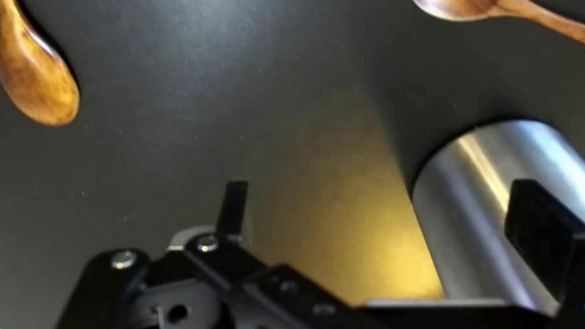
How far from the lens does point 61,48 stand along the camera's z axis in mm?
277

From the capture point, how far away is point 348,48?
11.58 inches

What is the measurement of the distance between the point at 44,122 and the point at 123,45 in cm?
7.5

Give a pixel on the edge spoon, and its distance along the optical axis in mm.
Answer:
[36, 73], 270 mm

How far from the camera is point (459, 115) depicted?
33.8 cm

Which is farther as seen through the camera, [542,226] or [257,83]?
[257,83]

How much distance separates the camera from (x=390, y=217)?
40.6cm

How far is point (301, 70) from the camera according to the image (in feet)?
0.990

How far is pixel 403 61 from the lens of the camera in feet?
0.998

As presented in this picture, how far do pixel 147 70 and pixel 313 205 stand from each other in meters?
0.171

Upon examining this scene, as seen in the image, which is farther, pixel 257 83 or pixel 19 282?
pixel 19 282

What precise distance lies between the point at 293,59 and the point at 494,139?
15.7 cm

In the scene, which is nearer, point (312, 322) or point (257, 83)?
point (312, 322)

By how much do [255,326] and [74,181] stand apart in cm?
29.4

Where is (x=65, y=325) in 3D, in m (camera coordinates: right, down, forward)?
(-0.042, 0.030, 0.089)

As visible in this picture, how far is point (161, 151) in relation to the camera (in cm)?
33.5

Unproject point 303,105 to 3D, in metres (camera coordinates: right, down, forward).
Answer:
(0.007, -0.040, 0.320)

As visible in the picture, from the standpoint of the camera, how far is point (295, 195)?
1.239 feet

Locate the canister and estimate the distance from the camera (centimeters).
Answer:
(472, 205), 31.7 centimeters
